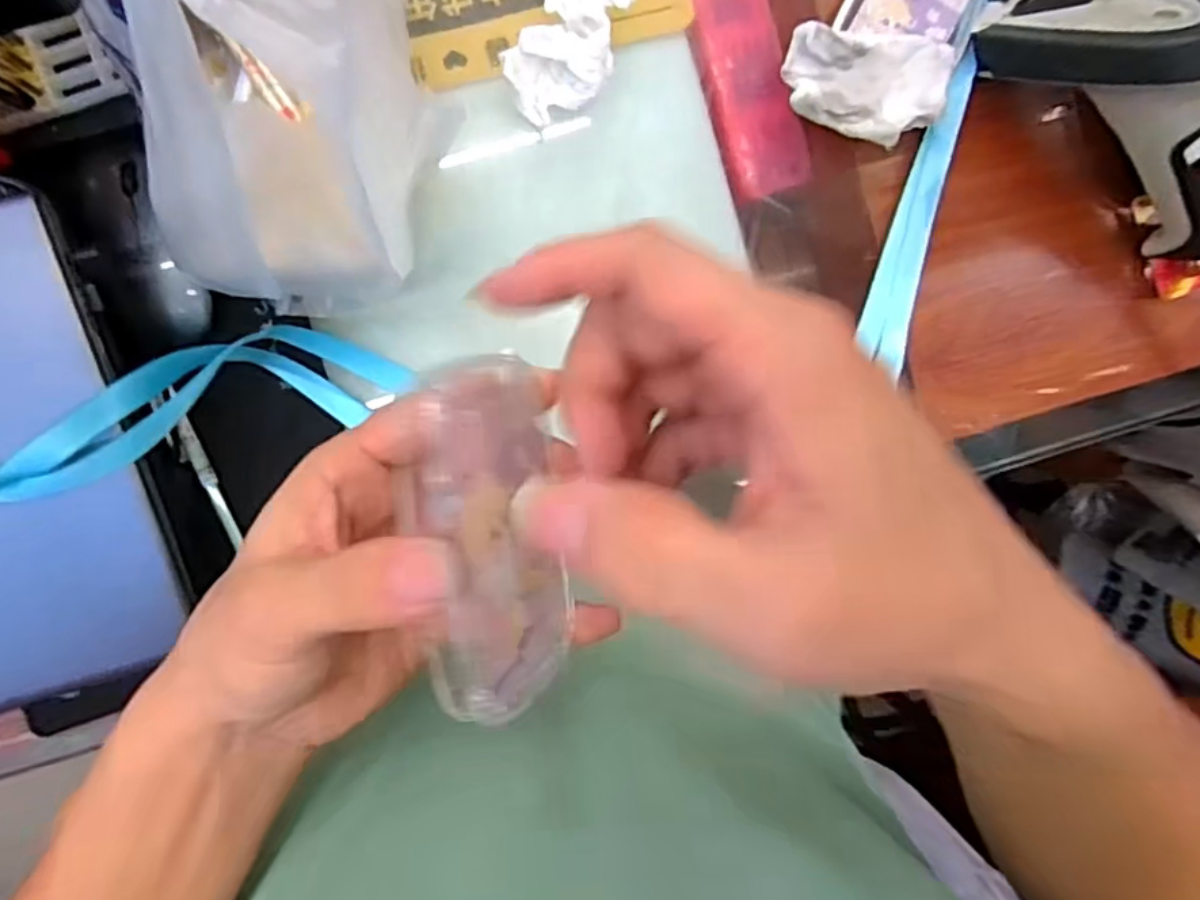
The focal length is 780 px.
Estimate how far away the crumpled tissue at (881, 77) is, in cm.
42.3
